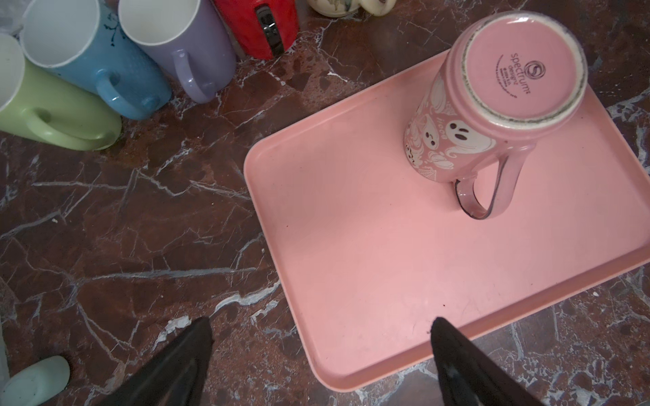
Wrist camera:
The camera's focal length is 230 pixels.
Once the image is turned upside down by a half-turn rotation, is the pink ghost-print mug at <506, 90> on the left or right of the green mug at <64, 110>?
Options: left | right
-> left
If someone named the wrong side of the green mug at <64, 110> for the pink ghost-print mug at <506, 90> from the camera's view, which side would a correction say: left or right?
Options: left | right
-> right
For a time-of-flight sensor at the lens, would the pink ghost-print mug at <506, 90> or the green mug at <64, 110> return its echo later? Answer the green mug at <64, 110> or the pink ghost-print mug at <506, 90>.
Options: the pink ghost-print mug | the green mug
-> the green mug
